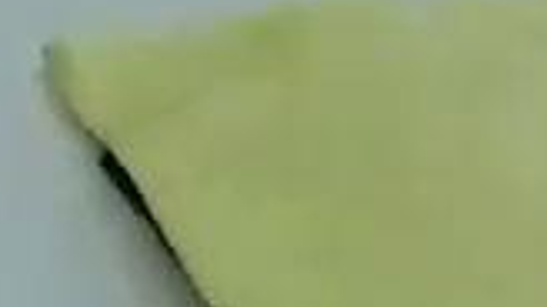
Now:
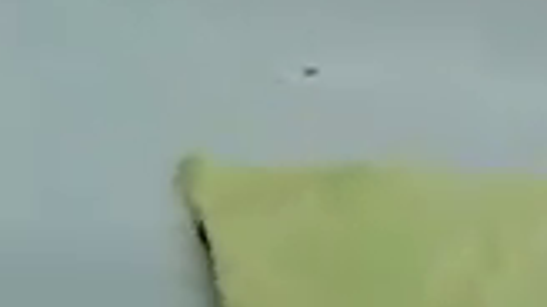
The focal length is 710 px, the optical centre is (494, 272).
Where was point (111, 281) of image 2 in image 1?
out of view
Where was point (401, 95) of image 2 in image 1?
out of view
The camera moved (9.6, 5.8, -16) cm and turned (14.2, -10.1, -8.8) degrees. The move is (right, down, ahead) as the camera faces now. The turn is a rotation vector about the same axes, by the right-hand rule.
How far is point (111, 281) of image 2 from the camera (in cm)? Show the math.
Match in image 1: out of view, so can't triangulate
Depth ≈ 27.4 cm
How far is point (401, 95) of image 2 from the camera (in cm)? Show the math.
Match in image 1: out of view, so can't triangulate
Depth ≈ 54.7 cm
